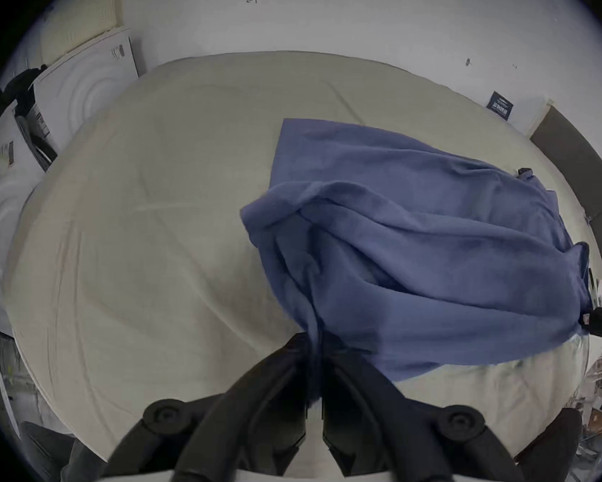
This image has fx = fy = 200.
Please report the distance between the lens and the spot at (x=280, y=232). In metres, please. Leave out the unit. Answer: 0.153
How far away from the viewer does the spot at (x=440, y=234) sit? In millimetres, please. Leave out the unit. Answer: 154
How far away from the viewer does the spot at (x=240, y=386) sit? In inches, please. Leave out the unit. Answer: 2.3
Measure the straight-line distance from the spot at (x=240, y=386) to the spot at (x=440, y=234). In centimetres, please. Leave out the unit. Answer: 18.6
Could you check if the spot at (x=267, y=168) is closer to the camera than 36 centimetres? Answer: yes
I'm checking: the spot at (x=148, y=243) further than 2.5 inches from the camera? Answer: yes
